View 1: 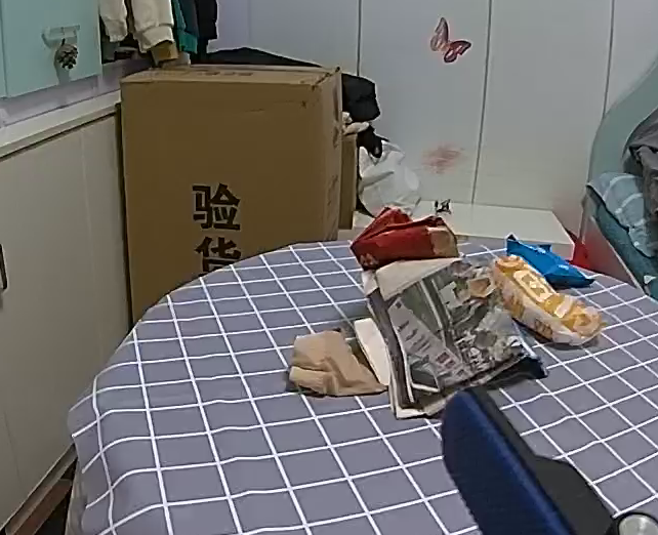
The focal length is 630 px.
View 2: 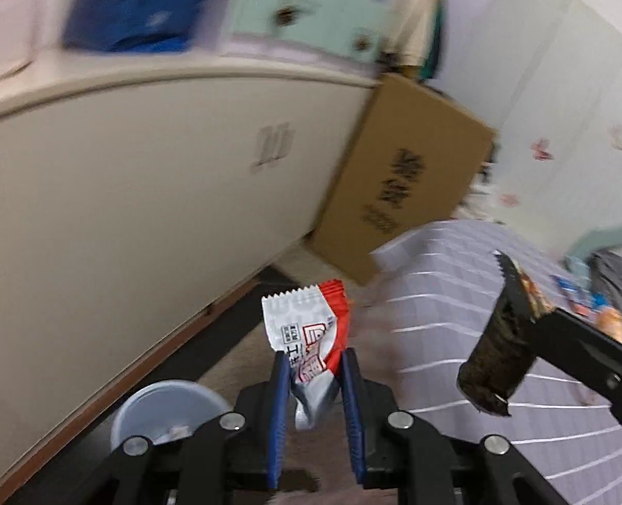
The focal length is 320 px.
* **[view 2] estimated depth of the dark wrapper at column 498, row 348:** 0.12m
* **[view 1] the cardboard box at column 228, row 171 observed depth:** 1.29m
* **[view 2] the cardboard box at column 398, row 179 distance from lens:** 1.10m
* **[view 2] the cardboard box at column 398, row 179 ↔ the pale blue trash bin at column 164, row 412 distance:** 1.03m
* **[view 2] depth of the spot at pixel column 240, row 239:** 0.89m
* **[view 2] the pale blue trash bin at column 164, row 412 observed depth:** 0.58m
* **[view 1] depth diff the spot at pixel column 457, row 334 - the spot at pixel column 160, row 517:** 0.12m
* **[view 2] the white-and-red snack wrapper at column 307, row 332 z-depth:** 0.13m
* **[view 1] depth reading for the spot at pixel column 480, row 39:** 1.78m
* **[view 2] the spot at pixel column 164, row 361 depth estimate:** 0.82m
